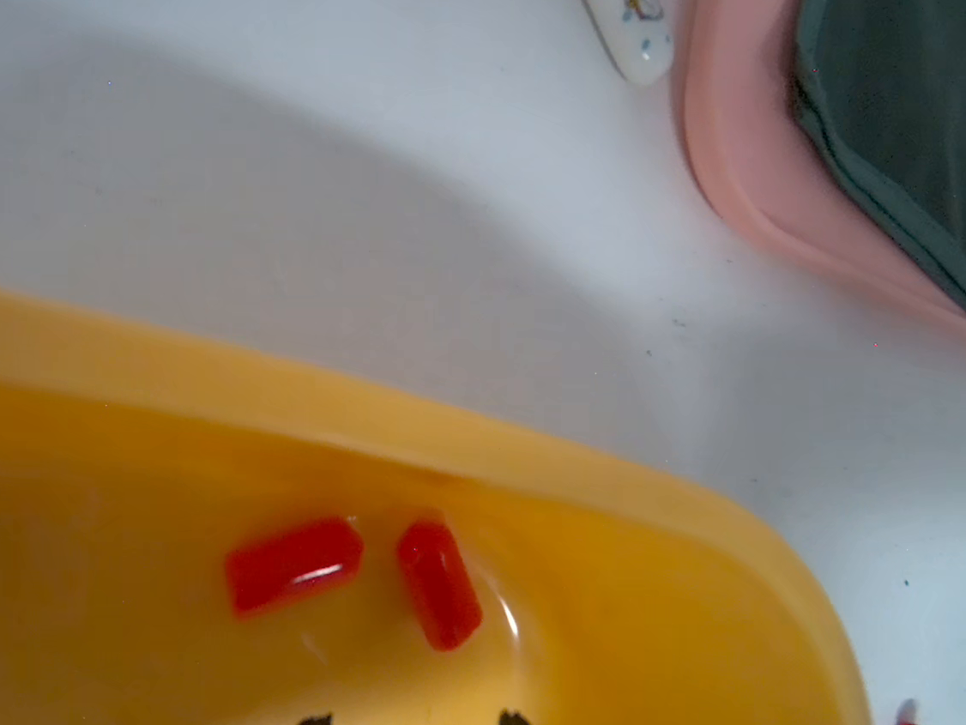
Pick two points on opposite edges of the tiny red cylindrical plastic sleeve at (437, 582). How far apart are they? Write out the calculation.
Real span: about 2.5 cm
Edge pixels: (416, 523), (460, 644)
Span in the image = sqrt((460 - 416)^2 + (644 - 523)^2) = 129 px
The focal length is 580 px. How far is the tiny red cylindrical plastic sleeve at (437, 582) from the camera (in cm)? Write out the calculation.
Distance from the camera = focal length * real span / span in the image = 580 * 2.5 / 129 = 11.2 cm
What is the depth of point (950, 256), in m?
0.185
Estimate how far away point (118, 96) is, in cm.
9.6
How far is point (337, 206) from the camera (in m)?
0.111
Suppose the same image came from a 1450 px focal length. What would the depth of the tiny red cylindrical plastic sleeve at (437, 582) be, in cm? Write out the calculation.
Distance from the camera = focal length * real span / span in the image = 1450 * 2.5 / 129 = 28.1 cm
